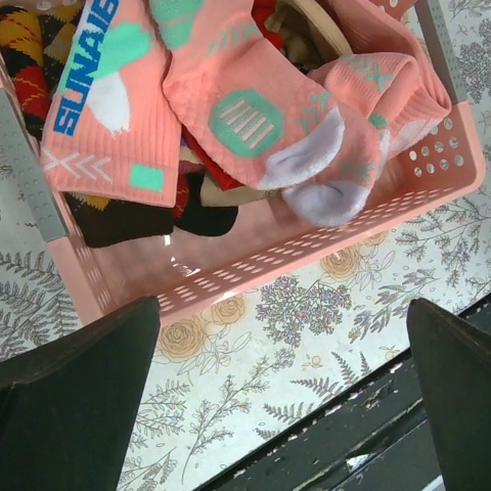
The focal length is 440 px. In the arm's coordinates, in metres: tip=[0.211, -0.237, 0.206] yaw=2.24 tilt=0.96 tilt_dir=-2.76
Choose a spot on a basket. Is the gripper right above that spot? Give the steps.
Basket: pixel (193, 270)
Going straight down, the gripper lands at: (207, 286)
Offset right in the picture ≈ 0.002 m
Offset up in the picture ≈ 0.009 m
Picture right, in the arm's axes = (cos(yaw), sin(yaw)) = (cos(2.24), sin(2.24)) = (-0.620, 0.784)
Picture up, in the arm's axes = (-sin(yaw), cos(yaw)) = (-0.784, -0.620)
Move = offset right · picture right + offset up · picture up = 0.002 · (-0.620, 0.784) + 0.009 · (-0.784, -0.620) = (-0.008, -0.004) m
New position = tip + move = (0.211, -0.237) + (-0.008, -0.004) = (0.203, -0.241) m
Distance to move = √((-0.008)² + (-0.004)²) = 0.009 m
Lined up (within 0.02 m)? 0.009 < 0.02, so yes
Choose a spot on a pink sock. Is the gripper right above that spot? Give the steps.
Pink sock: pixel (112, 130)
Going straight down, the gripper lands at: (207, 286)
Offset right in the picture ≈ -0.057 m
Offset up in the picture ≈ 0.094 m
Picture right, in the arm's axes = (cos(yaw), sin(yaw)) = (cos(2.24), sin(2.24)) = (-0.620, 0.784)
Picture up, in the arm's axes = (-sin(yaw), cos(yaw)) = (-0.784, -0.620)
Move = offset right · picture right + offset up · picture up = -0.057 · (-0.620, 0.784) + 0.094 · (-0.784, -0.620) = (-0.038, -0.103) m
New position = tip + move = (0.211, -0.237) + (-0.038, -0.103) = (0.173, -0.340) m
Distance to move = √((-0.038)² + (-0.103)²) = 0.110 m
Lined up (within 0.02 m)? 0.110 ≥ 0.02, so no
